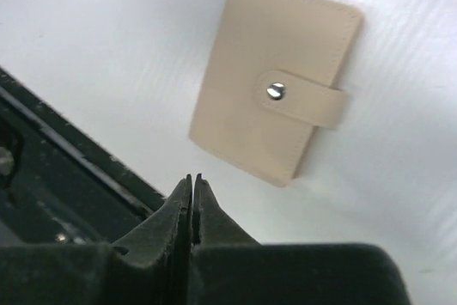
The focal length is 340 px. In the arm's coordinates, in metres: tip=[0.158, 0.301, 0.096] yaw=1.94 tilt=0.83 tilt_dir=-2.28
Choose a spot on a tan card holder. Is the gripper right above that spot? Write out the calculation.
Tan card holder: pixel (284, 40)
Going straight down, the gripper lands at: (247, 159)
Error right in the image ~ 0.020 m
Error up in the image ~ 0.069 m
Image right, in the arm's axes = (cos(yaw), sin(yaw)) = (cos(1.94), sin(1.94)) = (-0.361, 0.933)
Image up, in the arm's axes = (-sin(yaw), cos(yaw)) = (-0.933, -0.361)
Move = error right * image right + error up * image up = 0.020 * (-0.361, 0.933) + 0.069 * (-0.933, -0.361) = (-0.072, -0.006) m
Target = tip + move = (0.158, 0.301) + (-0.072, -0.006) = (0.086, 0.295) m
Length of the move = sqrt((-0.072)**2 + (-0.006)**2) = 0.072 m
Lined up (within 0.02 m)? 0.072 >= 0.02, so no
